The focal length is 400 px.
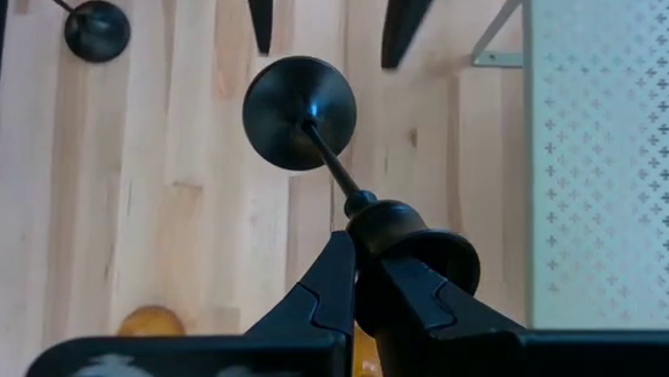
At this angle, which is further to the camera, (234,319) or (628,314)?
(234,319)

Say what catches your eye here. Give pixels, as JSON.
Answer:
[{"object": "candle cup", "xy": [361, 204]}]

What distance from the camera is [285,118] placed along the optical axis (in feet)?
0.72

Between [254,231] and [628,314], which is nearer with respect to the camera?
[628,314]

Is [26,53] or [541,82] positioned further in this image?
[26,53]

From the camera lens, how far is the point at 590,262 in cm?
27.1

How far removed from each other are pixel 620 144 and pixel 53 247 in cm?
51.8

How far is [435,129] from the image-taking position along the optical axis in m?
0.42

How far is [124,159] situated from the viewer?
1.353 ft

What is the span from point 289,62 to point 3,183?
0.39 meters

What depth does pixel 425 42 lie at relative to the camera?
1.392 ft

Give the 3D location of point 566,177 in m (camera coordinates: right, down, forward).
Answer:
(0.160, -0.008, 0.276)

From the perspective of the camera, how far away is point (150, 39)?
42.3 centimetres

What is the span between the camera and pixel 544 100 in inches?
11.05

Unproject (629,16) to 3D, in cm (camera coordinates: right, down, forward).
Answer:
(21.1, -12.3, 28.5)

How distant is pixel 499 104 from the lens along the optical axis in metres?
0.42

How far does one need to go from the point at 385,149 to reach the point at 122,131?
0.916 ft

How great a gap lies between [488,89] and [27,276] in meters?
0.52
